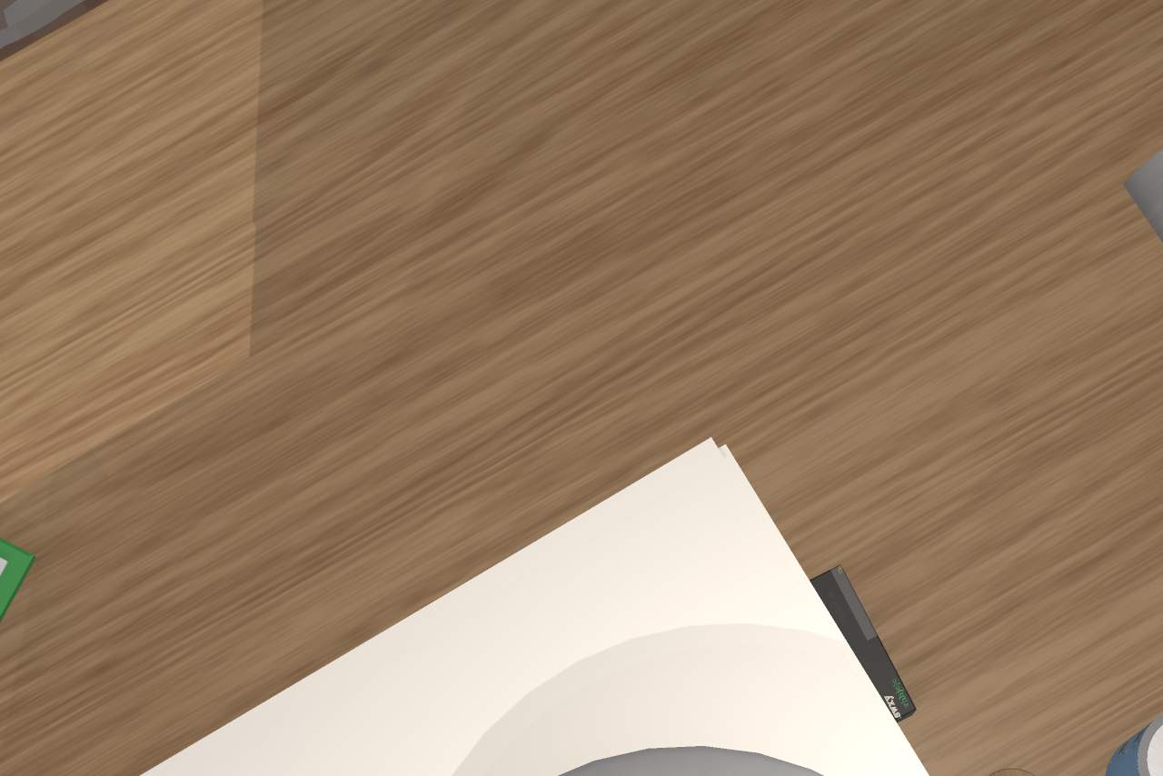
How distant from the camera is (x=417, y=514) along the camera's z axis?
2.180m

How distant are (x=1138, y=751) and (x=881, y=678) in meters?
0.161

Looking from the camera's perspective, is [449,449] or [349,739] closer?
[349,739]

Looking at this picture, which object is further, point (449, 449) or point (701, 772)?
point (449, 449)

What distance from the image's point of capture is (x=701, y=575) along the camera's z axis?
166.3 cm

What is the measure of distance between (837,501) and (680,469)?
0.521 metres

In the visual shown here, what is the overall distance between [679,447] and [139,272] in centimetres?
29.8

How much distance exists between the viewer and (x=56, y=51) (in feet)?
7.296

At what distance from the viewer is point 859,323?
7.214 feet

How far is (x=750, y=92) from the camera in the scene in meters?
2.221

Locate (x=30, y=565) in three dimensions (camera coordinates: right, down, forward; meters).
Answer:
(-0.285, 0.092, 2.168)

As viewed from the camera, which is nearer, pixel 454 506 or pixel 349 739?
pixel 349 739

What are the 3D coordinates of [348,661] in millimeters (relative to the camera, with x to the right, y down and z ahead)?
(-92, 108, 1656)

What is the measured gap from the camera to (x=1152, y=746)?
79.73 inches

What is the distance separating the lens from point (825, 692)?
1655mm

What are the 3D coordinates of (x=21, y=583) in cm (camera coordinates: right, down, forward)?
(-28.9, 10.1, 216.9)

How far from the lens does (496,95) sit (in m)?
2.220

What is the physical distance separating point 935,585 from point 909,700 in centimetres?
7.1

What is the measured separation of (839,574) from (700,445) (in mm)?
486

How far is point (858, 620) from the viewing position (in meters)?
2.141

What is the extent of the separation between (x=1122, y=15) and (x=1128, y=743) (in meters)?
0.400
